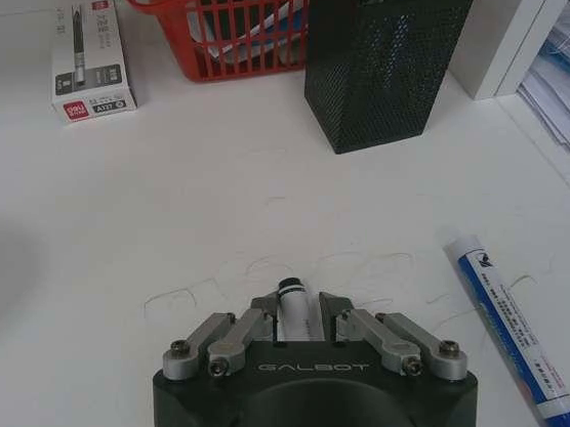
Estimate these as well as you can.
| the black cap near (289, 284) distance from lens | 8 inches |
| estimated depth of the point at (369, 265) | 8 inches |
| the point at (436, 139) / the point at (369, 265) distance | 5 inches |
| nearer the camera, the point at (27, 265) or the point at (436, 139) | The point at (27, 265) |
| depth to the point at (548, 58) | 11 inches |
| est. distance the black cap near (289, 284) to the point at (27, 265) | 6 inches |
